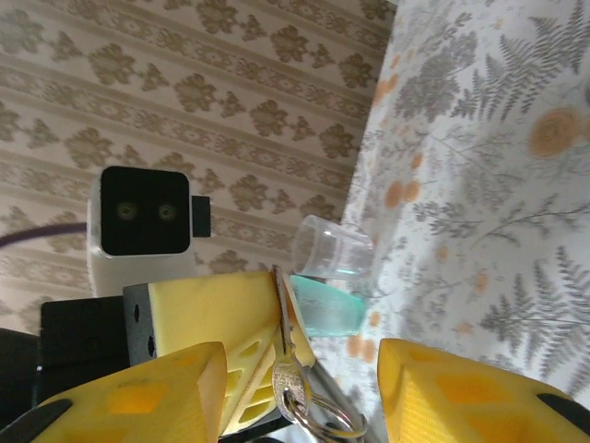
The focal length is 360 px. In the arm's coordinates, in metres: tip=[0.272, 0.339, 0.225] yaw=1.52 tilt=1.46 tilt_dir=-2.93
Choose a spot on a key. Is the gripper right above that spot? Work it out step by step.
Key: at (284, 377)
Spot straight below the gripper: (302, 358)
Error right in the picture ≈ -0.016 m
Error up in the picture ≈ 0.002 m
Picture right, in the arm's axes = (cos(yaw), sin(yaw)) = (cos(1.52), sin(1.52)) = (0.051, 0.999)
Picture up, in the arm's axes = (-sin(yaw), cos(yaw)) = (-0.999, 0.051)
Move = error right * picture right + error up * picture up = -0.016 * (0.051, 0.999) + 0.002 * (-0.999, 0.051) = (-0.003, -0.016) m
Goal = tip + move = (0.272, 0.339) + (-0.003, -0.016) = (0.269, 0.323) m
Length of the move = sqrt((-0.003)^2 + (-0.016)^2) = 0.016 m
Lined up (within 0.02 m)? 0.016 < 0.02, so yes
